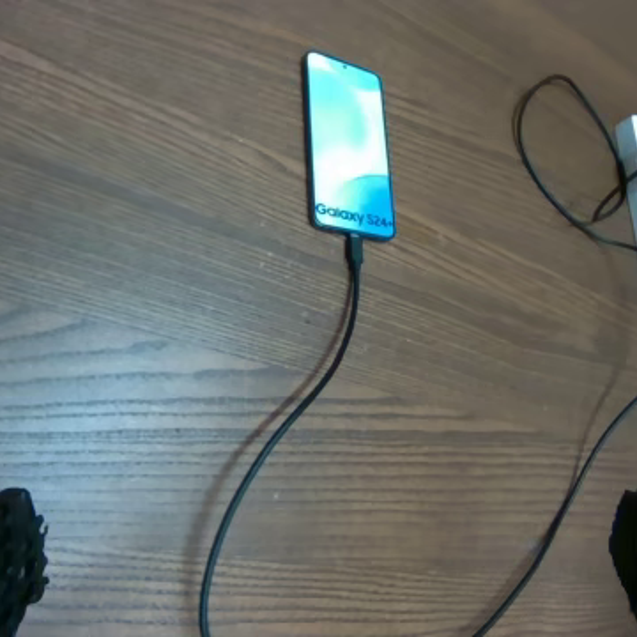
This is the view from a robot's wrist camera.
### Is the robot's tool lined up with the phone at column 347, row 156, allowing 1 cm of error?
no

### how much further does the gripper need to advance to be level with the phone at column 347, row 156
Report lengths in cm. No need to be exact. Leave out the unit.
40

